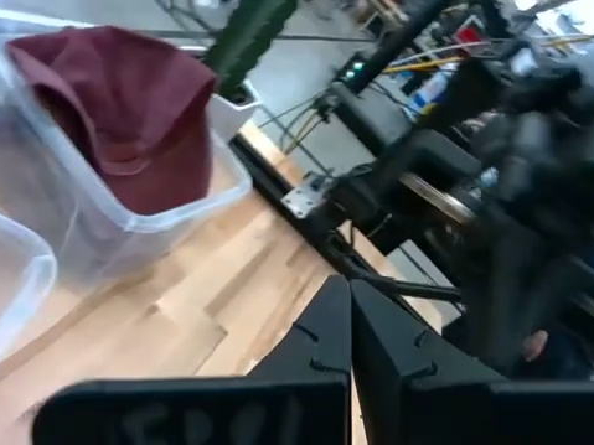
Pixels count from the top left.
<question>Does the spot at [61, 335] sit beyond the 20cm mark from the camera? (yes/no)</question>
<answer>Yes.</answer>
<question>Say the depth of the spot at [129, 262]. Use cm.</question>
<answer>44.5cm.</answer>
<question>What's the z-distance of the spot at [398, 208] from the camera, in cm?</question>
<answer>28.4cm.</answer>
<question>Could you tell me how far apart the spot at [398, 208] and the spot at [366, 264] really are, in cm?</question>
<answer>54.5cm.</answer>
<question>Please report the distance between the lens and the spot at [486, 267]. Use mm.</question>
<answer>233mm.</answer>
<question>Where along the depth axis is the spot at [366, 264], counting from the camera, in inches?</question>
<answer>32.1in.</answer>
